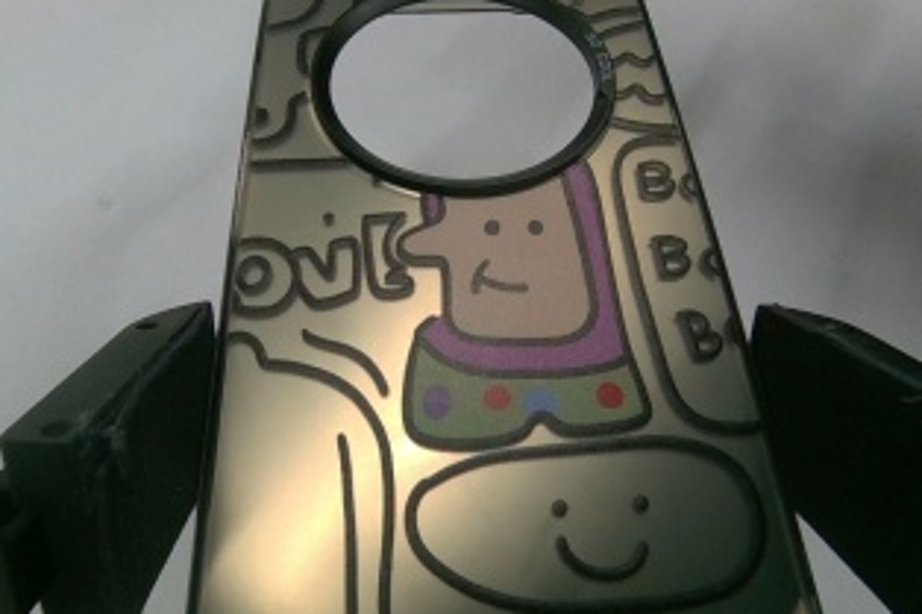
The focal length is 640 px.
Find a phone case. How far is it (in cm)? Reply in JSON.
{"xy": [494, 512], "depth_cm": 7.4}
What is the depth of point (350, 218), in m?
0.093
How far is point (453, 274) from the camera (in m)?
0.088
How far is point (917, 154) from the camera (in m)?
0.279
